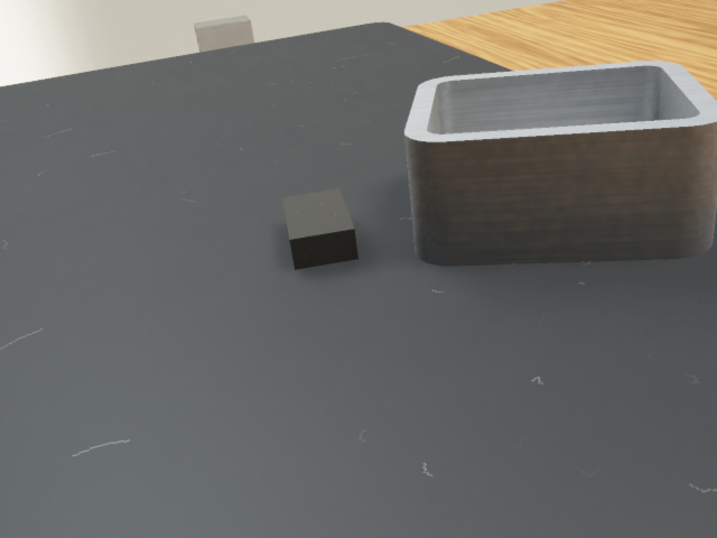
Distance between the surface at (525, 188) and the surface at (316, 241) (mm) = 69
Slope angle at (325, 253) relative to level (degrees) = 90
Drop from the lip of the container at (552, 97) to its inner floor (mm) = 34
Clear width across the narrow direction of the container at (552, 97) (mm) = 65
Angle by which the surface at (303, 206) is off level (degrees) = 0
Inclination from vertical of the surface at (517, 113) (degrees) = 0
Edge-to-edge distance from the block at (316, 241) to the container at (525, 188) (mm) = 19
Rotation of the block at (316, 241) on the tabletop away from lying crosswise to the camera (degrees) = 81
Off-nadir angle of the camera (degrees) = 63
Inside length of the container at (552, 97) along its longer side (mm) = 80
